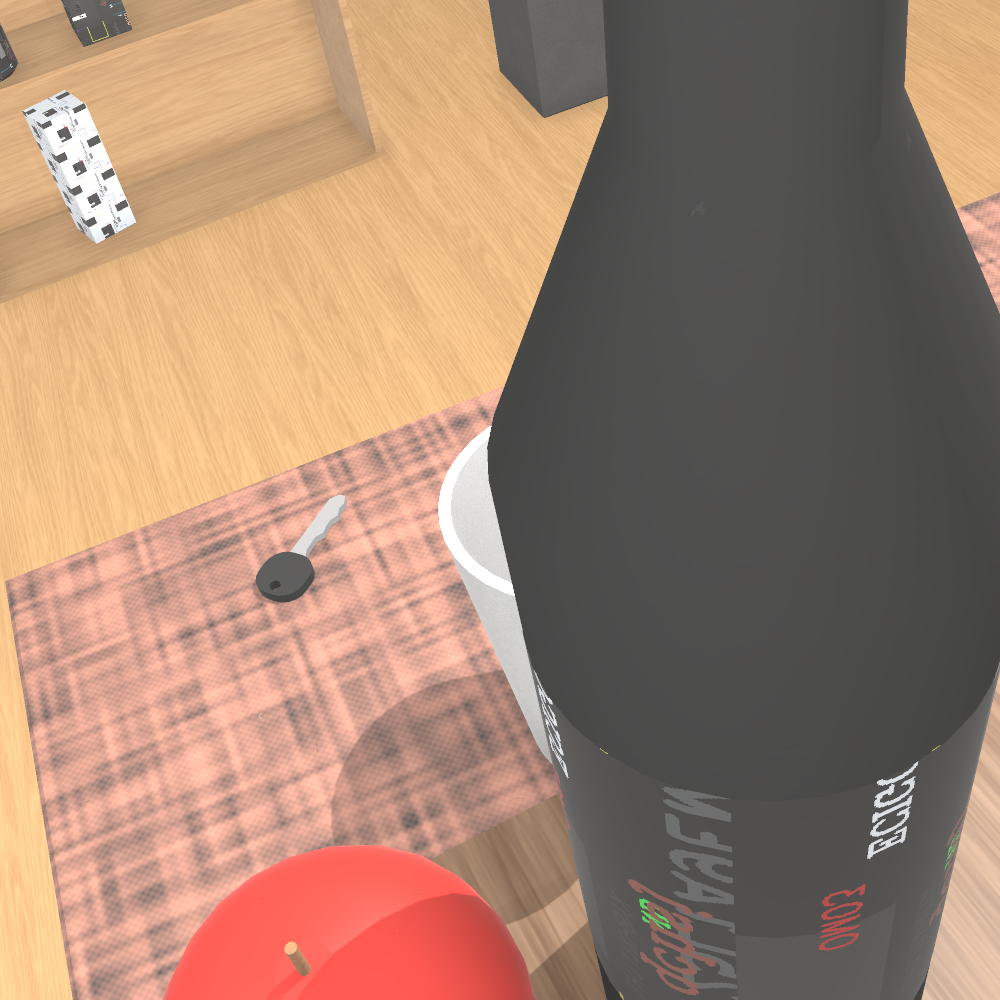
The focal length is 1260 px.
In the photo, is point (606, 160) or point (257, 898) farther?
point (257, 898)

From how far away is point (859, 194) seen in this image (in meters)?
0.131

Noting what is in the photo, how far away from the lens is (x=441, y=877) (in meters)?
0.273

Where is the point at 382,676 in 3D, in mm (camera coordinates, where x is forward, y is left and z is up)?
(389, 36, -55)

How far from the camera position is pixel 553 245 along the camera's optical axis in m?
1.699

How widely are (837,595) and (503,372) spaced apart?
1400 mm

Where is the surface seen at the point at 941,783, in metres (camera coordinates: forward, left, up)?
(0.188, -0.066, -0.042)

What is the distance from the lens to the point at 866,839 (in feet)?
0.616

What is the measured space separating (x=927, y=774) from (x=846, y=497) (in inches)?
2.39

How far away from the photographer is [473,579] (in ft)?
0.944

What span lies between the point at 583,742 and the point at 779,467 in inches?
2.61

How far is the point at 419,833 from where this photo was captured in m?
0.350

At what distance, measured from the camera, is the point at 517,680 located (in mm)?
322

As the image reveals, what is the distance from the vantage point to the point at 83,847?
0.363m

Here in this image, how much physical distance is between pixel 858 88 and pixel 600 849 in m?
0.138

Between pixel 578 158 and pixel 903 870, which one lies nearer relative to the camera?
pixel 903 870

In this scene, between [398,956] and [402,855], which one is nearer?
[398,956]

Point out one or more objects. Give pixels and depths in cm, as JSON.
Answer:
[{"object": "key", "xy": [296, 562], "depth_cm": 42.2}]
